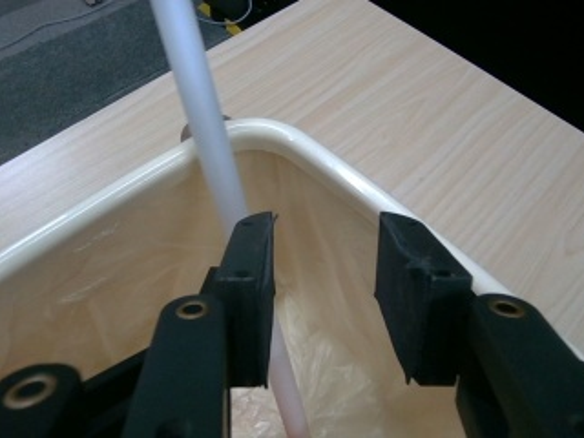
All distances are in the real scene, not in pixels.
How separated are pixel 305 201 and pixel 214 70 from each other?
0.25 m

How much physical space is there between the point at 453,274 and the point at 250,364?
0.141 feet

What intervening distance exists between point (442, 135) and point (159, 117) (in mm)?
243

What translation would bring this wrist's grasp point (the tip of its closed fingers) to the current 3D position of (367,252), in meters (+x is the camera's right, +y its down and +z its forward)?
(0.018, 0.005, 0.039)

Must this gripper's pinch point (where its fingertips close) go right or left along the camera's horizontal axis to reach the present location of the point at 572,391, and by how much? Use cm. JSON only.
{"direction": "right", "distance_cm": 2.6}

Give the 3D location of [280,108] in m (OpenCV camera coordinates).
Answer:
(-0.010, -0.097, 0.347)

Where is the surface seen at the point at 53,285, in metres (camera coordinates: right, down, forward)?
(-0.076, 0.021, 0.127)

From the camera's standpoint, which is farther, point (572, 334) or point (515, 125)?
point (515, 125)

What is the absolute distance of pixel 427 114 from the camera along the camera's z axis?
1.162 feet

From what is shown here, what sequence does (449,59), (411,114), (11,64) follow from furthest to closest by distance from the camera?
1. (11,64)
2. (449,59)
3. (411,114)

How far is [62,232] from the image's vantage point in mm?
116

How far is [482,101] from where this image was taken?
1.199ft

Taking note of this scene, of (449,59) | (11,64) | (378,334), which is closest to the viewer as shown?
(378,334)

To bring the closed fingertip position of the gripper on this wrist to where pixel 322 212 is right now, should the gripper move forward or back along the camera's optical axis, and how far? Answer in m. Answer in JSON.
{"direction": "forward", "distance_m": 0.045}

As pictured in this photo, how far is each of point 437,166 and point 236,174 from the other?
262 mm

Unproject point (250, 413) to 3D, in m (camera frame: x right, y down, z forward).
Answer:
(-0.023, 0.111, 0.227)

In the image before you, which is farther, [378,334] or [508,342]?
[378,334]

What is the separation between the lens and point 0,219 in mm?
280

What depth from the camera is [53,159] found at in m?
0.31

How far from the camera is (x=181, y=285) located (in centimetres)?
18.4

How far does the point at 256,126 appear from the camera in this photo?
14.3cm

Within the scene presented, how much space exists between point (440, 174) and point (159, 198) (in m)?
0.25

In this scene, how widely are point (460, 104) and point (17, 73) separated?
4.509ft

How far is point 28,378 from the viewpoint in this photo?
0.195 ft

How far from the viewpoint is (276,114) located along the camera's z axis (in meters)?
0.34

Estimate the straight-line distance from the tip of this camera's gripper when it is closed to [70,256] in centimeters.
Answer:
8.1

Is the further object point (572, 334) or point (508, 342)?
point (572, 334)
